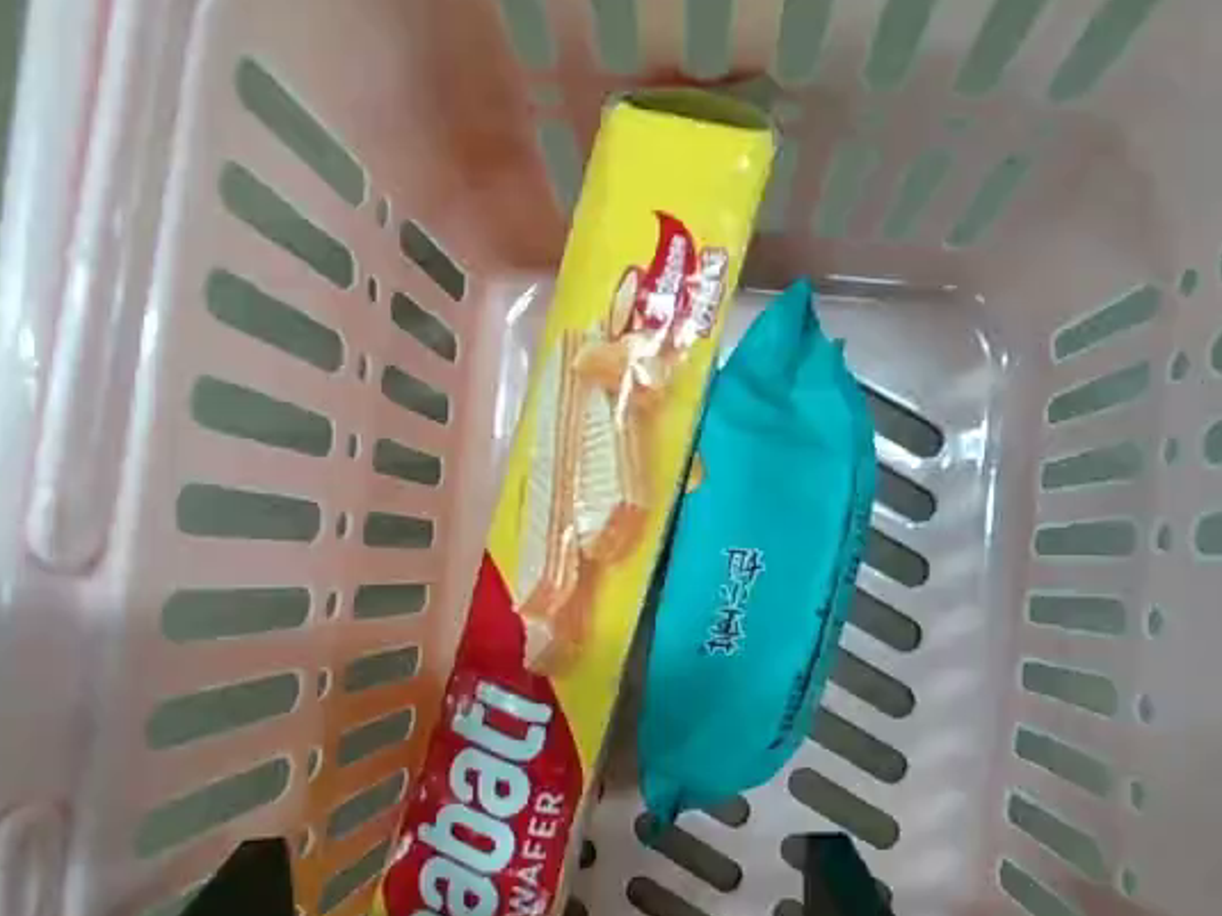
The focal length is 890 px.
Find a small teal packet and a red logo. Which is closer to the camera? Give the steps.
Small teal packet: pixel (759, 585), depth ≈ 20.2 cm
Red logo: pixel (483, 839), depth ≈ 15.8 cm
Compare the depths: 15.8 < 20.2
Closer to the camera: red logo
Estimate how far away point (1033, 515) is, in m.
0.225
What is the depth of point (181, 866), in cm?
14.2
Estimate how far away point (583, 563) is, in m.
0.157
